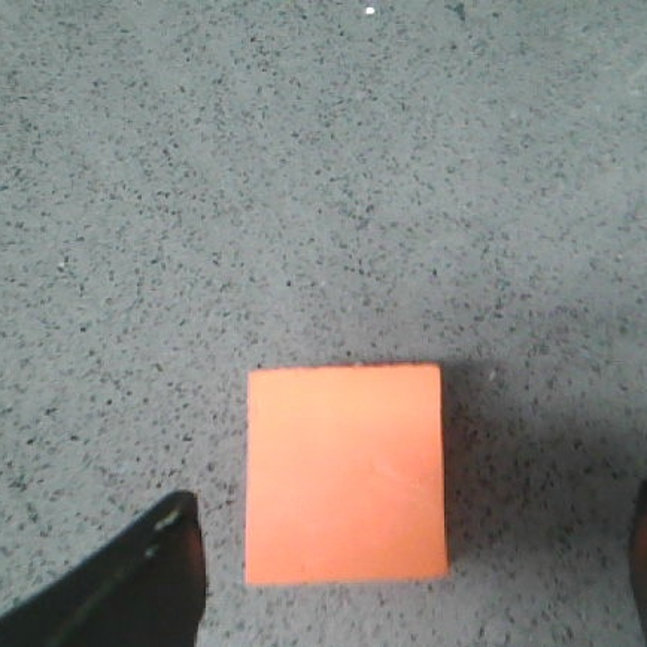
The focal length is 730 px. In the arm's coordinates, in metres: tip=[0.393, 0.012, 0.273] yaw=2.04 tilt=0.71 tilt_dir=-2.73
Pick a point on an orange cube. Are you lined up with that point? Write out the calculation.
Orange cube: at (346, 443)
Going straight down, the gripper lands at: (417, 571)
Error right in the picture ≈ -0.021 m
Error up in the picture ≈ 0.036 m
Picture right, in the arm's axes = (cos(yaw), sin(yaw)) = (cos(2.04), sin(2.04)) = (-0.452, 0.892)
Picture up, in the arm's axes = (-sin(yaw), cos(yaw)) = (-0.892, -0.452)
Move = error right × picture right + error up × picture up = -0.021 × (-0.452, 0.892) + 0.036 × (-0.892, -0.452) = (-0.023, -0.035) m
Goal = tip + move = (0.393, 0.012) + (-0.023, -0.035) = (0.370, -0.023) m
Length of the move = √((-0.023)² + (-0.035)²) = 0.042 m
Lined up (within 0.02 m)? 0.042 ≥ 0.02, so no
